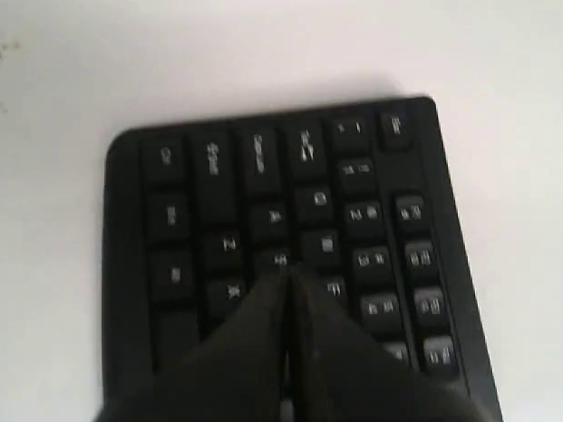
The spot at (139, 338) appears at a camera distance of 6.7 inches.
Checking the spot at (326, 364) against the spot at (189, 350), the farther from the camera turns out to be the spot at (189, 350).
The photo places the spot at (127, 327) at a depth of 6.7 inches.
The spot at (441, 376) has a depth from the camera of 6.7 inches.
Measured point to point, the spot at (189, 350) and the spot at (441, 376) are 3.7 inches apart.
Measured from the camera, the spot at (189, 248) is 6.8 inches away.
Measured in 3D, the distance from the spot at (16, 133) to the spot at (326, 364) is 7.1 inches.
